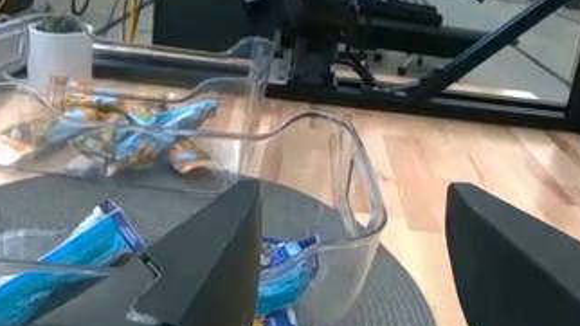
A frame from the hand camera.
The segment joining the surface at (128, 186) and the surface at (476, 74) has a length of 479 millimeters.
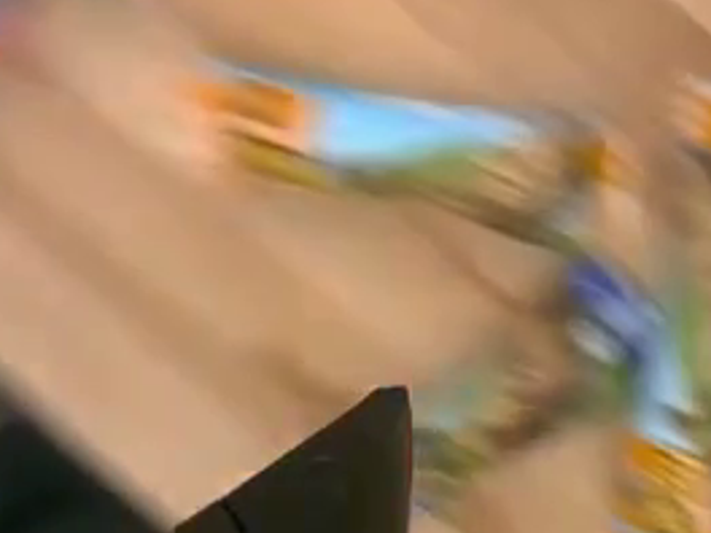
The segment joining the surface at (356, 122) and the surface at (623, 57) has a length of 78 millimeters.
